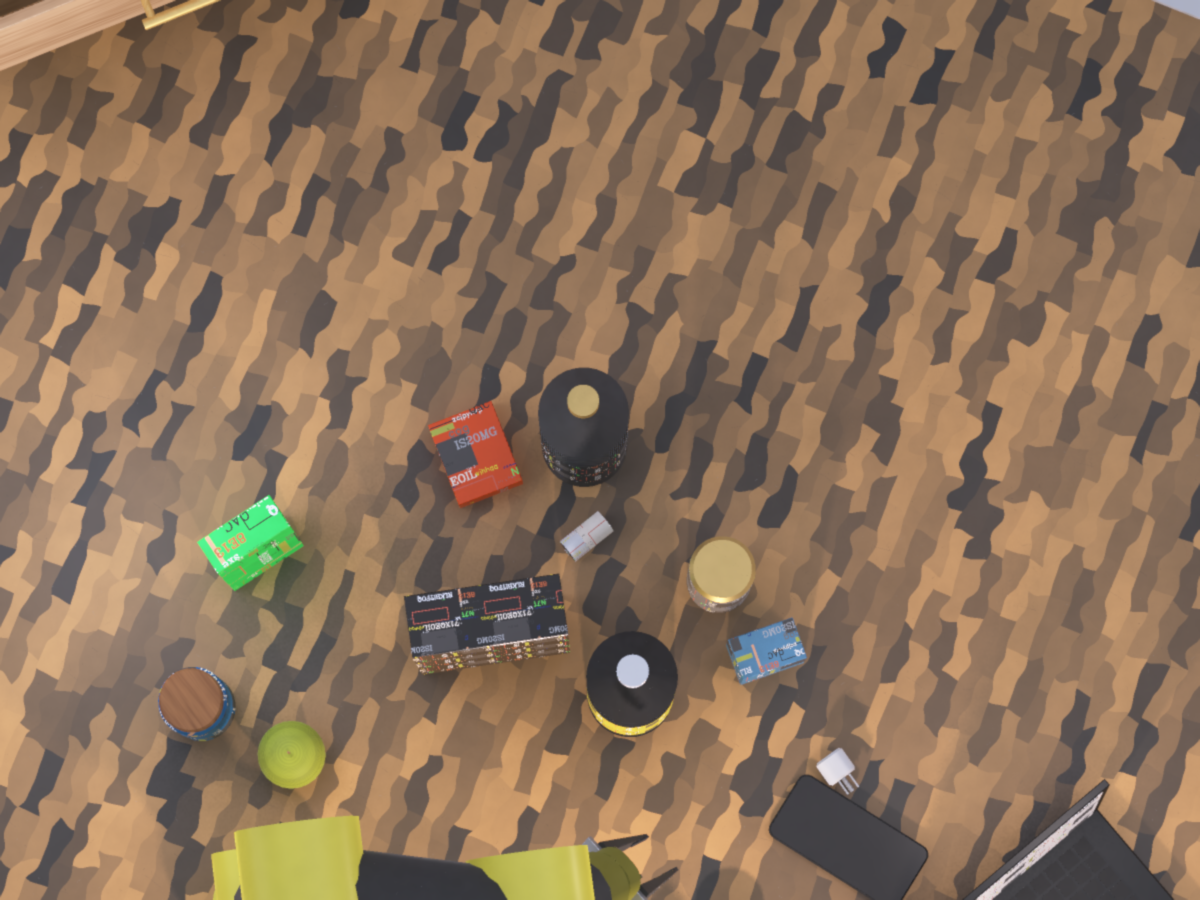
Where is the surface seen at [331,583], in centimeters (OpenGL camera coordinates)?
(-27.4, -13.6, -392.9)

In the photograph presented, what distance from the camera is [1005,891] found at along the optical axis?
12.716 feet

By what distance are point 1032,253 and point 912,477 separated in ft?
0.871

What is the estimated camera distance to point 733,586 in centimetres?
380.6

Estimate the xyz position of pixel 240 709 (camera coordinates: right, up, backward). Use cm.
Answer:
(-36.6, -26.4, -391.2)

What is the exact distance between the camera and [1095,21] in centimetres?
400.8

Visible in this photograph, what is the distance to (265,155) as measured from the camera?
13.086ft

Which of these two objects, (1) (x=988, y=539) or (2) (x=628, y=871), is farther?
(1) (x=988, y=539)

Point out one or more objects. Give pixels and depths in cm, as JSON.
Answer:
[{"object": "charger", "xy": [837, 769], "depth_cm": 387.8}, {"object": "bottle", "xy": [583, 426], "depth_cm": 367.1}]

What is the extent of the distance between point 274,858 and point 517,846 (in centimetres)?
62.2

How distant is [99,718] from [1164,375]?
1.146 metres

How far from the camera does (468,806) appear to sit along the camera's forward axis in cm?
389.9

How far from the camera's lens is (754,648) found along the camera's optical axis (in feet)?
12.628

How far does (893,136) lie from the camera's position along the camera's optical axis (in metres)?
3.991

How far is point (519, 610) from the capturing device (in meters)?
3.712

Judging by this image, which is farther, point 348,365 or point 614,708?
point 348,365

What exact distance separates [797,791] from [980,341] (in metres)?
0.501
